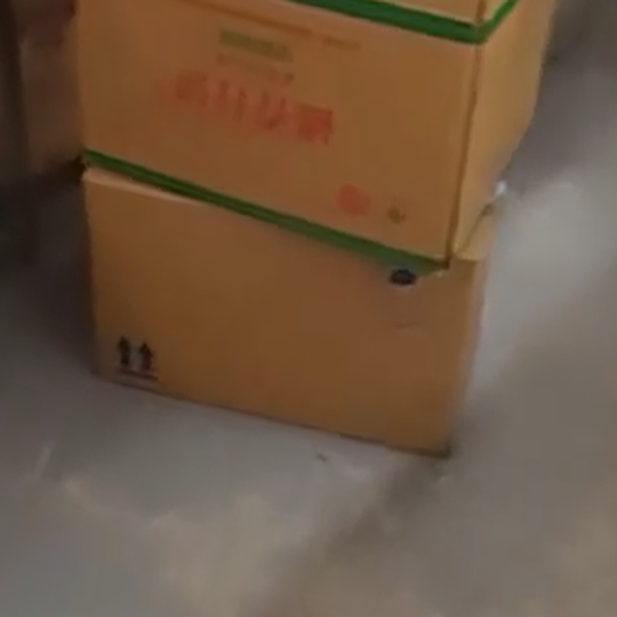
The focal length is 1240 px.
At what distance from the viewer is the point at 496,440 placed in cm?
208.9

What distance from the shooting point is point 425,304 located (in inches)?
67.84

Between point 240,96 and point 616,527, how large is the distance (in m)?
0.814

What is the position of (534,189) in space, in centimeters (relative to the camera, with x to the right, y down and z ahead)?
(46.5, -24.5, 253.8)

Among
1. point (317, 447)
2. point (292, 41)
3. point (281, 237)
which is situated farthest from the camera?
point (317, 447)

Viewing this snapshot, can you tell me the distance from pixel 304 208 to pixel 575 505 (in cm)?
58.9

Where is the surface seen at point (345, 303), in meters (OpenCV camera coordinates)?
(0.053, -0.008, 1.773)

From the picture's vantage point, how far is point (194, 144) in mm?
1751

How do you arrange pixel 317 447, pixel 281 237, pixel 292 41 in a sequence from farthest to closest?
pixel 317 447 → pixel 281 237 → pixel 292 41

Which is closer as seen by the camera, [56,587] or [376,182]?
[376,182]

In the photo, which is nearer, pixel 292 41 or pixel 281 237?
pixel 292 41

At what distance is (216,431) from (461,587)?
541 millimetres

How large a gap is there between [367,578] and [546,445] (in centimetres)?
41.7

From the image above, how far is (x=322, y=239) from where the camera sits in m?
1.737

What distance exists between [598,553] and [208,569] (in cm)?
56.5

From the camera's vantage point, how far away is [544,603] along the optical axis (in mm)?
1734

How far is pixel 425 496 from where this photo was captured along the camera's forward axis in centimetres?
190.9

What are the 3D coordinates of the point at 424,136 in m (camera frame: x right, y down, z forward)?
(0.148, -0.221, 1.578)

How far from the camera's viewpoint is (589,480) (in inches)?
73.30

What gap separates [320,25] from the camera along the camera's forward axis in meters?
1.542

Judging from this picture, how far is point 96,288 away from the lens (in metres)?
1.951

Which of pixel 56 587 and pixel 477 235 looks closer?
pixel 477 235

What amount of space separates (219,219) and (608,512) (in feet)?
2.305
